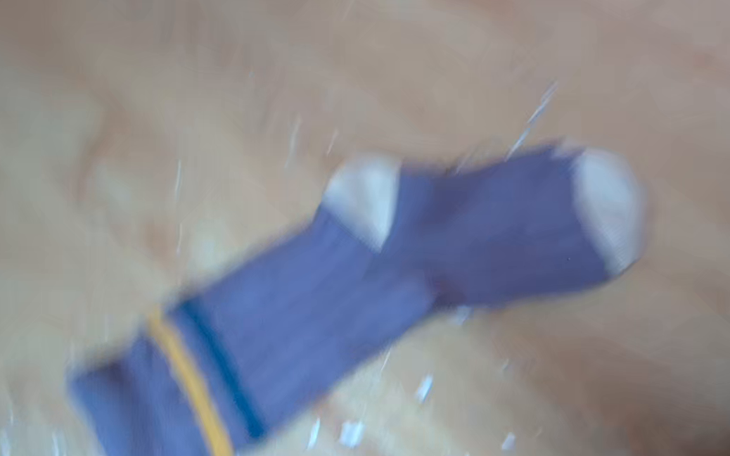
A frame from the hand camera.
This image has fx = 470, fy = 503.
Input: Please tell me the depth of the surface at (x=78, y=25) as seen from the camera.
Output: It's 39.2cm away.
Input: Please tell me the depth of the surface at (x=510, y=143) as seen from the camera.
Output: It's 30.3cm away.
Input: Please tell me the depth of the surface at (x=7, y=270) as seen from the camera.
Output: It's 31.1cm away.
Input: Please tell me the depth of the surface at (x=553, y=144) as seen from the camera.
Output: It's 29.8cm away.
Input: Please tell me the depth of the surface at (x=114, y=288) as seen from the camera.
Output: It's 29.6cm away.
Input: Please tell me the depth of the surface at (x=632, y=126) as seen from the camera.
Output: It's 29.5cm away.
